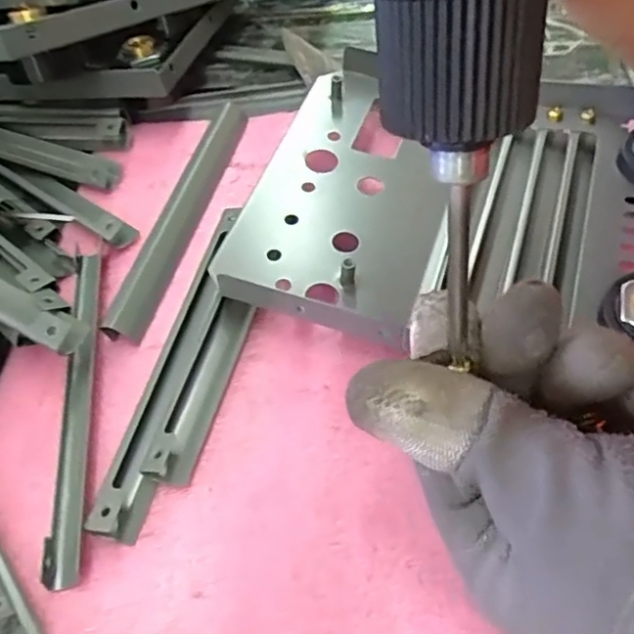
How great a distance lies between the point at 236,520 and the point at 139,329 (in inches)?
3.65

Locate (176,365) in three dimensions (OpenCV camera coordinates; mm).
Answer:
(-55, 19, 242)

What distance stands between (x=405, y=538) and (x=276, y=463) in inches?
2.00

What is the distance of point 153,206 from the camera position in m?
0.312

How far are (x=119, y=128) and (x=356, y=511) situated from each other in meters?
0.238

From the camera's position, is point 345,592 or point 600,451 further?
point 345,592

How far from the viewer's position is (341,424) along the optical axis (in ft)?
0.738

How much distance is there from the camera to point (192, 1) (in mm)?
340

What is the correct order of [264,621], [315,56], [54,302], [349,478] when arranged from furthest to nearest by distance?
[315,56]
[54,302]
[349,478]
[264,621]

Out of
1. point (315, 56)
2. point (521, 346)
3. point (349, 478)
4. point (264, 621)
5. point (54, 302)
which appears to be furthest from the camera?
point (315, 56)

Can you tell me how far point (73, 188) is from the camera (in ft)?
1.048

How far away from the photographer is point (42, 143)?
0.336 m

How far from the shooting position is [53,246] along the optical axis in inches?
11.59

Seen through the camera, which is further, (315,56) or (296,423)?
(315,56)

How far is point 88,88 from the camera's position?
0.326 metres

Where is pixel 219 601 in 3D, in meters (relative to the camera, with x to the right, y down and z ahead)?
(-0.030, 0.089, 0.195)

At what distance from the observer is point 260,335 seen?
9.97 inches

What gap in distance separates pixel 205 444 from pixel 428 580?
8.9cm

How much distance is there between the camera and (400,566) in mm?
194

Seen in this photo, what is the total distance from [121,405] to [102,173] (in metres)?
0.133

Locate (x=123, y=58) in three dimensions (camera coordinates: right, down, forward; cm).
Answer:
(-10.5, -14.0, 33.7)

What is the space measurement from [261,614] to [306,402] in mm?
74

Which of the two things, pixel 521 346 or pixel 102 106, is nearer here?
pixel 521 346
